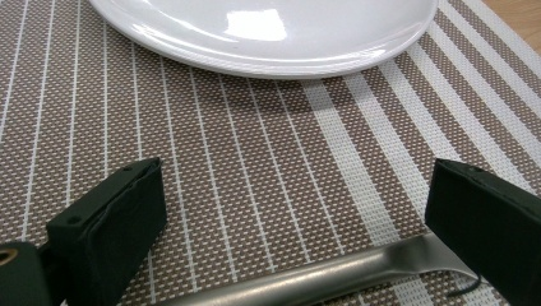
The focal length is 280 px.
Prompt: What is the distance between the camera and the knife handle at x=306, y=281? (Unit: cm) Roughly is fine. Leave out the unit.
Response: 9

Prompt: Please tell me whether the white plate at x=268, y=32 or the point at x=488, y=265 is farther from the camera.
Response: white plate at x=268, y=32

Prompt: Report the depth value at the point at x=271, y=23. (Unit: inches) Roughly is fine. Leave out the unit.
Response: 6

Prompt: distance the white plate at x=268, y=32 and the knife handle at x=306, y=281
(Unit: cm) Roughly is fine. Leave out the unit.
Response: 12

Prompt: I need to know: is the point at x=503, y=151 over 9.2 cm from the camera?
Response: yes

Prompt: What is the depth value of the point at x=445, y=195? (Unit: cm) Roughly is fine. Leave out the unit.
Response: 8

